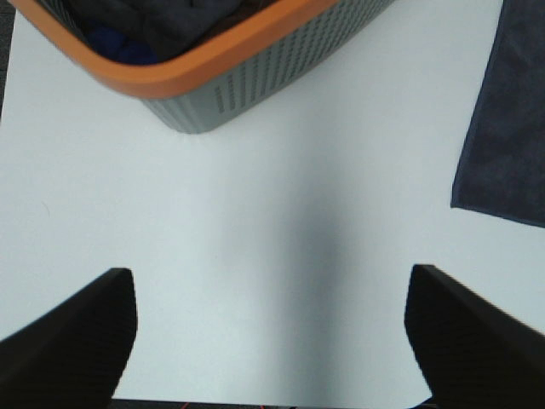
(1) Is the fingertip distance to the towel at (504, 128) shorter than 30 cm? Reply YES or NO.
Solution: NO
